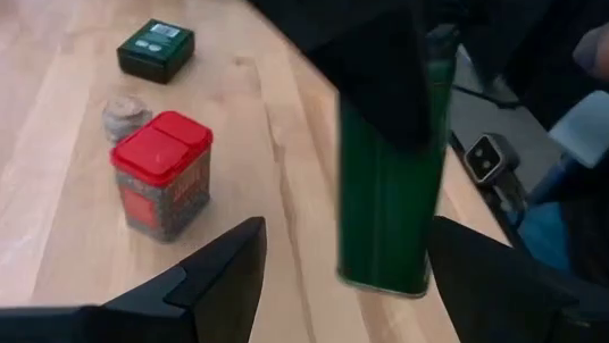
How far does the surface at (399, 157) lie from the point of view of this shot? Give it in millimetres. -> 104 mm
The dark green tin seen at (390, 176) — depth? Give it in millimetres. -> 107 mm
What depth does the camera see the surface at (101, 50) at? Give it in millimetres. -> 446 mm
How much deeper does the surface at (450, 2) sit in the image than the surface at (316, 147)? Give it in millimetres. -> 346 mm
